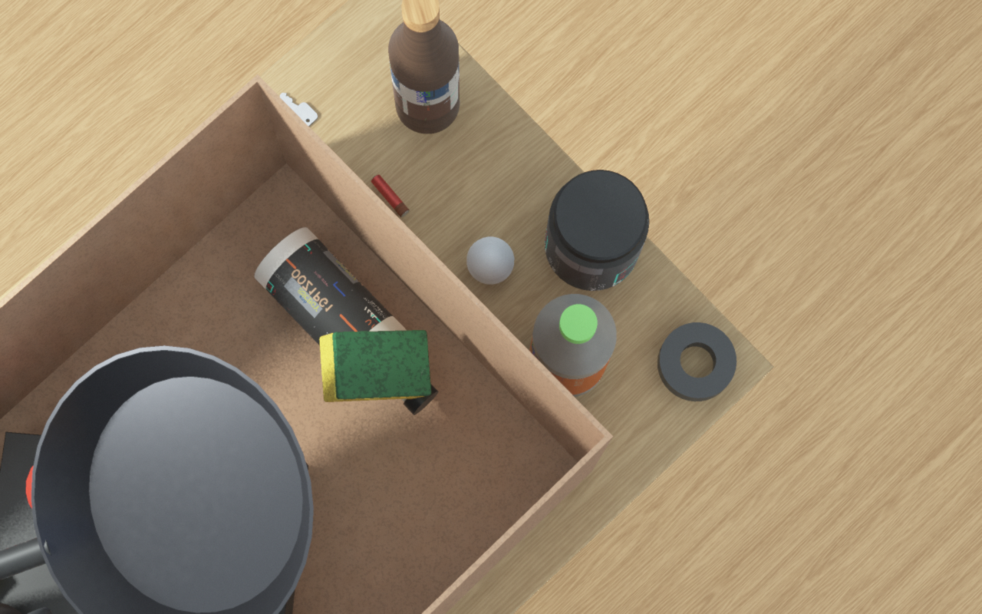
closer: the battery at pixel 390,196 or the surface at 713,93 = The battery at pixel 390,196
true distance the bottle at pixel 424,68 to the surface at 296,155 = 0.14 m
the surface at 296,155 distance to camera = 1.46 m
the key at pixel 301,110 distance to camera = 1.55 m
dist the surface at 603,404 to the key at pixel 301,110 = 0.39 m
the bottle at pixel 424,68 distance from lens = 1.40 m
